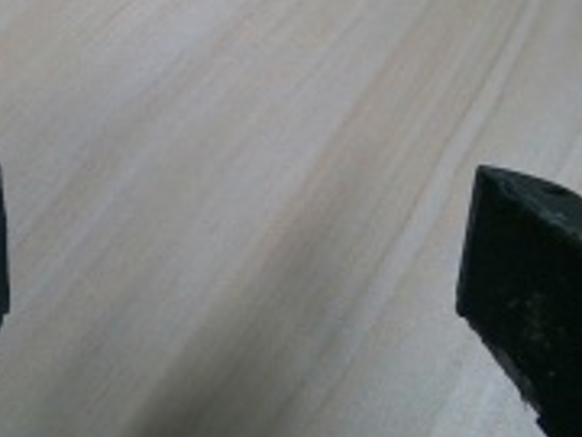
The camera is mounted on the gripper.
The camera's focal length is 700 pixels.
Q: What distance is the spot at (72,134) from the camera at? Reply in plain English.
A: The depth is 0.145m.
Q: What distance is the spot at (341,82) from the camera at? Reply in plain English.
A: The depth is 0.168m.
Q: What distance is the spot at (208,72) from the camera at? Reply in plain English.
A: The depth is 0.160m.
